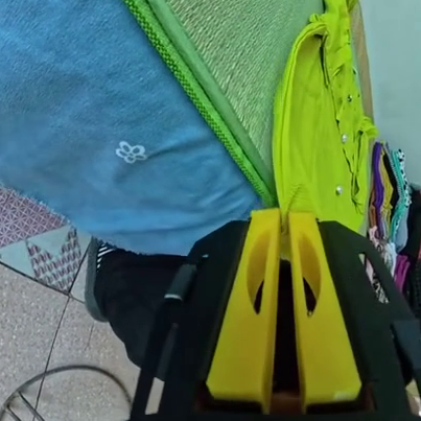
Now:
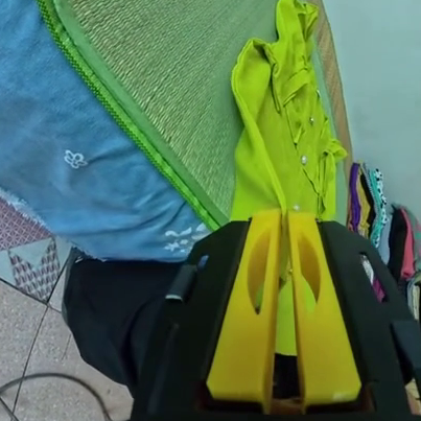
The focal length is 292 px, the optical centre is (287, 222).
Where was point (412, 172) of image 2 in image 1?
out of view
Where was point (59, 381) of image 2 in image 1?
[82, 373]
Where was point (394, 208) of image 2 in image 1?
[413, 190]
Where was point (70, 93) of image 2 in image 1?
[136, 67]
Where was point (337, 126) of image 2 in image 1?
[365, 105]
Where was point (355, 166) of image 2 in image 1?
[378, 146]
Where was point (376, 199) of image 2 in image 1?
[399, 180]
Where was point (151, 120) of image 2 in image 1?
[232, 105]
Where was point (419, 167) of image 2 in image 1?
out of view
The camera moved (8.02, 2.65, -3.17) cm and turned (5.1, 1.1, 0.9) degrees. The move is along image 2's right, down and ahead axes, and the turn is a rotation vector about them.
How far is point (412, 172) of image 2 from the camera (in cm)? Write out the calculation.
Match in image 1: out of view, so can't triangulate
Estimated depth ≈ 170.7 cm
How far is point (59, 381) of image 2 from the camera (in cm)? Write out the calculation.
Match in image 1: (82, 373)
Lens distortion: too large to triangulate
Estimated depth ≈ 62.1 cm
